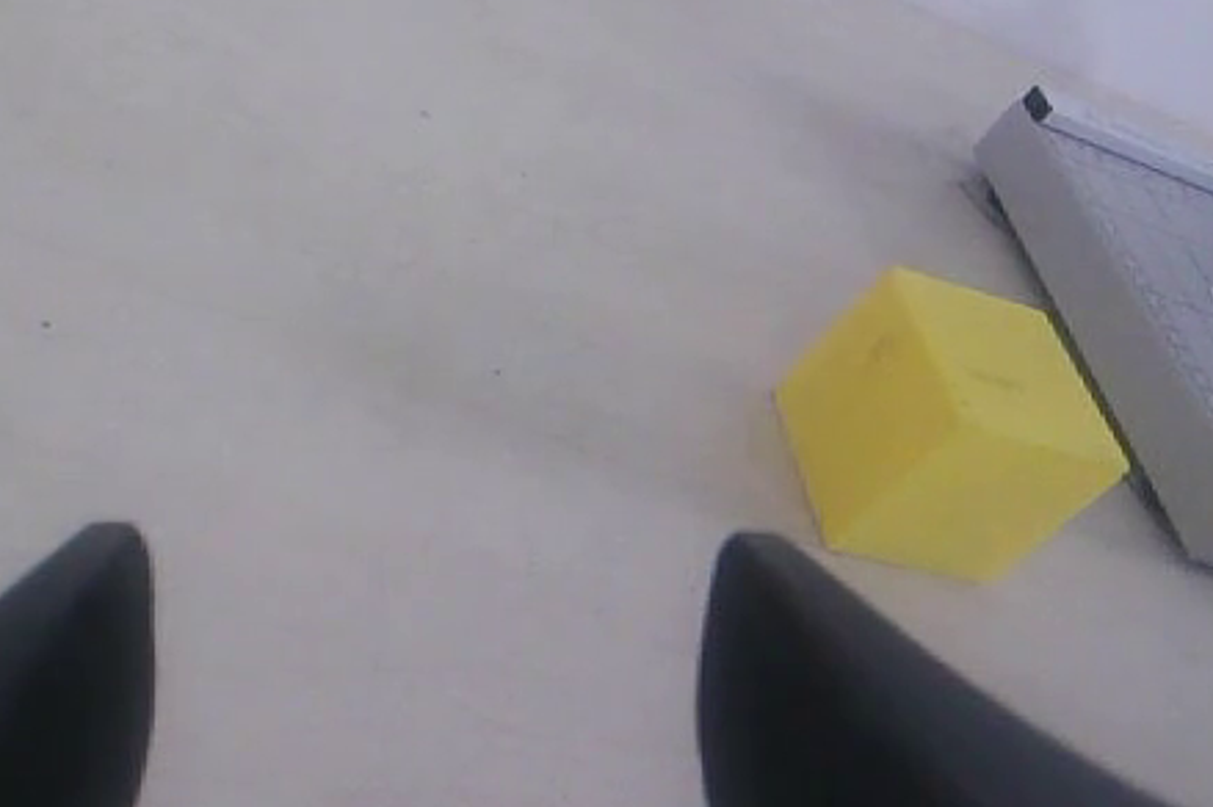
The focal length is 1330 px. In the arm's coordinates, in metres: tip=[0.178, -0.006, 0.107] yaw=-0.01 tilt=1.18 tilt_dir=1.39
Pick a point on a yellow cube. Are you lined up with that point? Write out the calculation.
Yellow cube: pixel (949, 438)
Going straight down, the gripper lands: below the image
Gap right in the image ≈ 0.193 m
Gap up in the image ≈ 0.162 m
Image right, in the arm's axes = (cos(yaw), sin(yaw)) = (cos(-0.01), sin(-0.01)) = (1.000, -0.010)
Image up, in the arm's axes = (-sin(yaw), cos(yaw)) = (0.010, 1.000)
Move = gap right * image right + gap up * image up = 0.193 * (1.000, -0.010) + 0.162 * (0.010, 1.000) = (0.195, 0.160) m
Goal = tip + move = (0.178, -0.006) + (0.195, 0.160) = (0.373, 0.154) m
Distance to move = sqrt(0.195^2 + 0.160^2) = 0.252 m
Lined up (within 0.02 m)? 0.252 >= 0.02, so no
